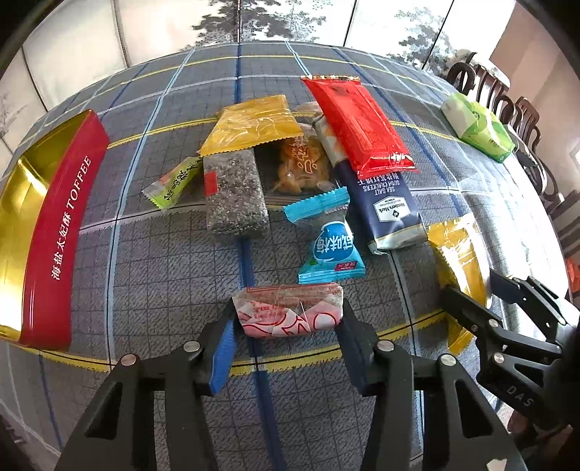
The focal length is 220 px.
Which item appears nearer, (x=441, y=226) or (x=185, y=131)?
(x=441, y=226)

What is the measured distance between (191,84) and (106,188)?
0.189 metres

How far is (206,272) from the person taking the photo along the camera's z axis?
0.131m

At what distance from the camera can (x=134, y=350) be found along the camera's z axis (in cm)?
10.4

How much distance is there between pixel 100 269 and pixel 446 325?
262 mm

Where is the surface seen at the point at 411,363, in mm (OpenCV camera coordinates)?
(44, 42, 63)

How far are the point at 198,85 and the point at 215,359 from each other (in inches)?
12.42

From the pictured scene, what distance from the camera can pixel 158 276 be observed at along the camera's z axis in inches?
4.95

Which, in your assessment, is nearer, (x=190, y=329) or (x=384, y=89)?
(x=190, y=329)

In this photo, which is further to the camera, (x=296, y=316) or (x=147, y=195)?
(x=147, y=195)

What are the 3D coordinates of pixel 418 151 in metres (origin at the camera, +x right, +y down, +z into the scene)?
(0.148, -0.109, 0.207)

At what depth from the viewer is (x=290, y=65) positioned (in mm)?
269

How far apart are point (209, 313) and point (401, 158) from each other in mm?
166

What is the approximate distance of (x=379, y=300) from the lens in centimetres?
13.5

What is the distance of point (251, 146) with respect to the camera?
0.139 m

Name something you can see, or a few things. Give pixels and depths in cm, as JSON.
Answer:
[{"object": "soft pink packet", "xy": [288, 313], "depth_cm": 9.8}]

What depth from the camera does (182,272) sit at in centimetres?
12.9

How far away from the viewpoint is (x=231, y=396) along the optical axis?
0.332ft
